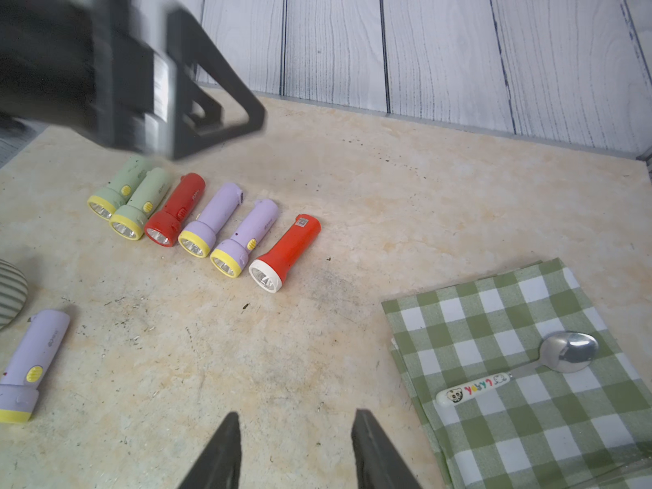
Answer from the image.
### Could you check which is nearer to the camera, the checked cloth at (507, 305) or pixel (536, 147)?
The checked cloth at (507, 305).

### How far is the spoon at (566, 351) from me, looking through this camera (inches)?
11.7in.

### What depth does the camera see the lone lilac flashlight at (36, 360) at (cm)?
28.3cm.

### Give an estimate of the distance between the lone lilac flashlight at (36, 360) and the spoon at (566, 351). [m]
0.584m.

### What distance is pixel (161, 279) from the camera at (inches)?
14.6in.

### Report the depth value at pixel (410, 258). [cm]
38.6cm.

